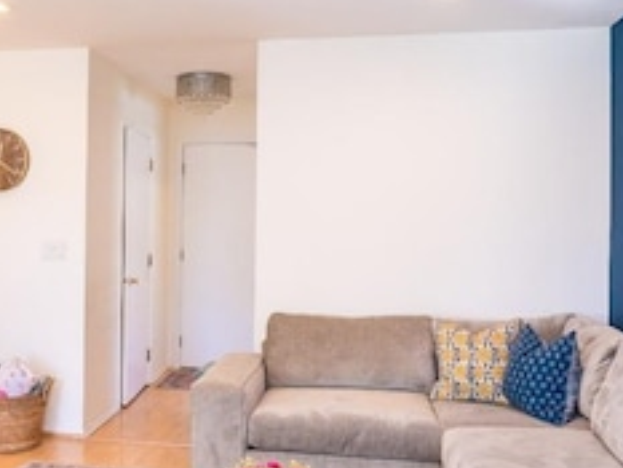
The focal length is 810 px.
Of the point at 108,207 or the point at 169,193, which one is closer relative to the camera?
the point at 108,207

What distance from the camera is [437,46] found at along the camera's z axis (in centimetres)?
451

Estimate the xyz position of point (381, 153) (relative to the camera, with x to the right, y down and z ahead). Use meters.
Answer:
(0.35, -0.44, 4.54)

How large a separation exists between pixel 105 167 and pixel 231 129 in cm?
187

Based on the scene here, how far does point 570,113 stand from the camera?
451cm

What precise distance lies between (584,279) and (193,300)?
341cm

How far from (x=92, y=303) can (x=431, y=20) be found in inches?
99.5

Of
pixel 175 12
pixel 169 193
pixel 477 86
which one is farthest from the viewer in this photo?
pixel 169 193

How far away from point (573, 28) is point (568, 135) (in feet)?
1.82

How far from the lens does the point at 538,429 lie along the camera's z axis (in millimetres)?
3453

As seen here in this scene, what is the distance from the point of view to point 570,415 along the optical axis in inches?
144

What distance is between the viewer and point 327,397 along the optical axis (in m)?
3.88

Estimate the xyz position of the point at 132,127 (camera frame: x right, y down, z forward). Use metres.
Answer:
(-1.31, -0.77, 5.66)

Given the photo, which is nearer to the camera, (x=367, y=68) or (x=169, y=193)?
(x=367, y=68)

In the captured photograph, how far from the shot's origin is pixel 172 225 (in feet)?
22.2

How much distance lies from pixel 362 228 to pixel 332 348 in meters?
0.74

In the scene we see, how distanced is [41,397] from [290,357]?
1.46m

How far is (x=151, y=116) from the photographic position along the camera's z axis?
6.22 meters

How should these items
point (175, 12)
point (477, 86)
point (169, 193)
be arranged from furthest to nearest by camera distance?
point (169, 193)
point (477, 86)
point (175, 12)

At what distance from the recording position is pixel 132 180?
18.6 feet

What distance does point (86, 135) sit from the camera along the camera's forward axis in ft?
15.2

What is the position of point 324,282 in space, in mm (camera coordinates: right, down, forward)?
(45, 263, 4553)

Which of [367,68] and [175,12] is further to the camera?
[367,68]
